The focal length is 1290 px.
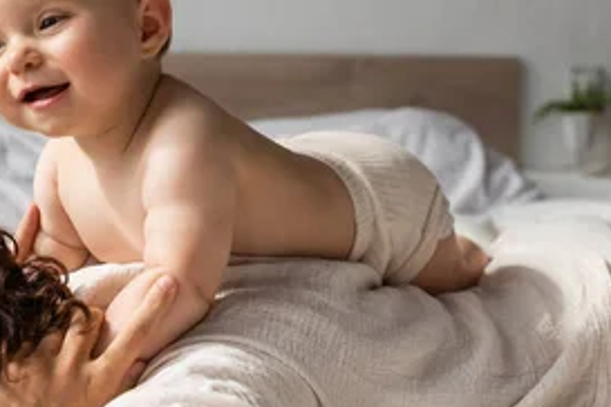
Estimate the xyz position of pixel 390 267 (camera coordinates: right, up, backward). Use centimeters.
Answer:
(8, -6, -122)

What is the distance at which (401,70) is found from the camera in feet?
10.2

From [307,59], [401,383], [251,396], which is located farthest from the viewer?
[307,59]

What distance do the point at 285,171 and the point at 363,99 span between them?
6.46 ft

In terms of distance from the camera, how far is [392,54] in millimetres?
3156

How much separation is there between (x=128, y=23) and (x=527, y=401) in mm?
446

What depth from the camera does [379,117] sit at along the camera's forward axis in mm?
2746

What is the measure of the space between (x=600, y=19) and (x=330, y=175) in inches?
98.9

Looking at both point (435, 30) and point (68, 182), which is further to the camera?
point (435, 30)

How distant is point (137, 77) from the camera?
3.44 feet

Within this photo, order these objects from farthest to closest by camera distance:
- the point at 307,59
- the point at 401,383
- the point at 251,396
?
the point at 307,59 > the point at 401,383 > the point at 251,396

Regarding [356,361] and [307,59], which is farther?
[307,59]

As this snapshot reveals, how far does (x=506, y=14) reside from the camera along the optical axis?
334 centimetres

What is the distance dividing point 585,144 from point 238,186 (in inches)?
94.8

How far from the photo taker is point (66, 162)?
1.15 metres

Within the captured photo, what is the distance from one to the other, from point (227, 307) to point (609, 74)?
8.94 feet

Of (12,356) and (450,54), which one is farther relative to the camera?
(450,54)

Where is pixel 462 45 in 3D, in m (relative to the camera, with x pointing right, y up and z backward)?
(0.39, 0.40, -3.29)

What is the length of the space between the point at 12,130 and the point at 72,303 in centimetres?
145

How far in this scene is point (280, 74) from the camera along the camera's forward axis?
9.66 ft

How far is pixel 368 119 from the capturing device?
8.93 ft

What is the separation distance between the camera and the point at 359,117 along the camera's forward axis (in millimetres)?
2733

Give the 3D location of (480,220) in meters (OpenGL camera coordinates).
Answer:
(0.27, -0.03, -2.04)
